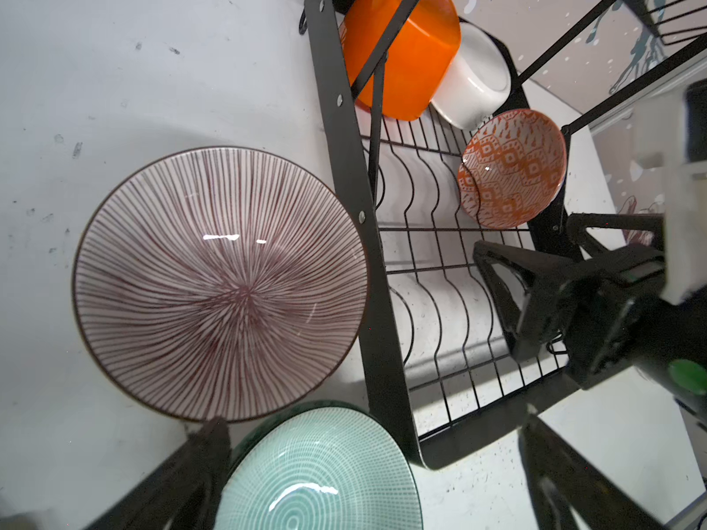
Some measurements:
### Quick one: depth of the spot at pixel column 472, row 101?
About 0.328 m

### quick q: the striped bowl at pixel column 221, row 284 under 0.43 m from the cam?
Yes

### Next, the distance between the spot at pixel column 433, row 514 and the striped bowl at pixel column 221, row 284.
About 0.234 m

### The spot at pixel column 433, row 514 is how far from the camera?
About 0.239 m

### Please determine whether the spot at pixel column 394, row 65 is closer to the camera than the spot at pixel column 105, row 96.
No

